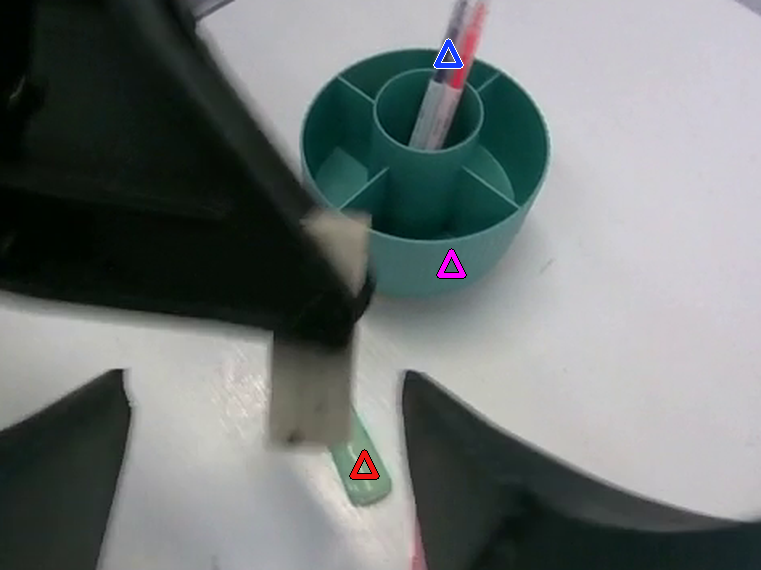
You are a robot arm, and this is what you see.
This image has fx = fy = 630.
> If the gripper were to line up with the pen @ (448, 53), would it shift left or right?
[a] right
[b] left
a
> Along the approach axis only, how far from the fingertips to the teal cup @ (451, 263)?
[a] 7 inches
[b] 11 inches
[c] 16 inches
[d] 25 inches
a
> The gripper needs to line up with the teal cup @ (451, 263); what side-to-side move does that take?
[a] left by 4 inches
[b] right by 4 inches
b
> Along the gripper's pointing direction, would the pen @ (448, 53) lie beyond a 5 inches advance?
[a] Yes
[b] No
a
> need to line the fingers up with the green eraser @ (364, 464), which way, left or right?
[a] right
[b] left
a
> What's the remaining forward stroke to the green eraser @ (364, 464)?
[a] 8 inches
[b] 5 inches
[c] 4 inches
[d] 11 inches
c
